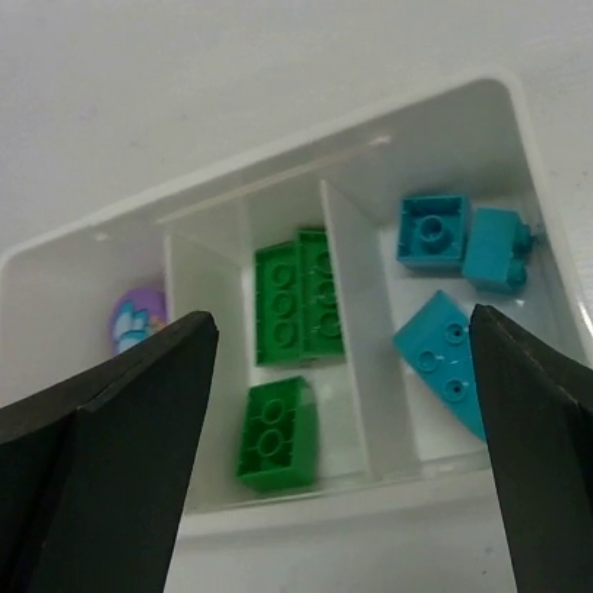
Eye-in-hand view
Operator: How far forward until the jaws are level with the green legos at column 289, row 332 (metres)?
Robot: approximately 0.078 metres
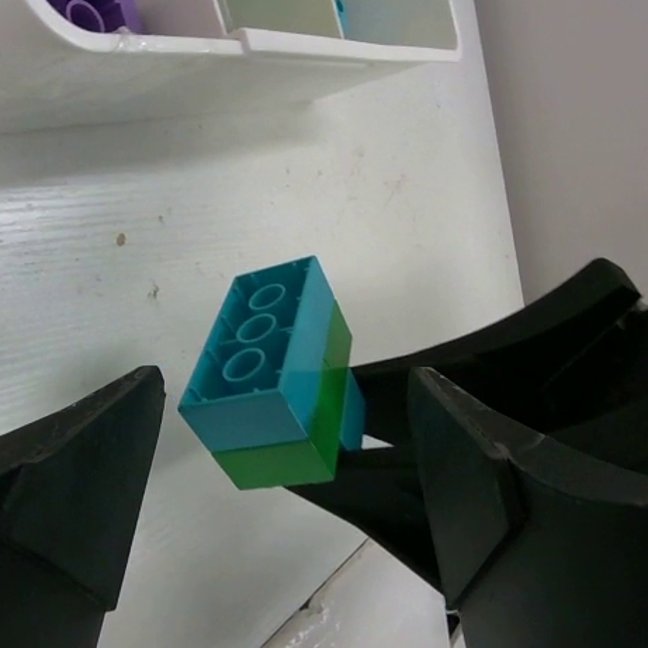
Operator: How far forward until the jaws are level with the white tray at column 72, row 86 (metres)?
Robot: approximately 0.060 metres
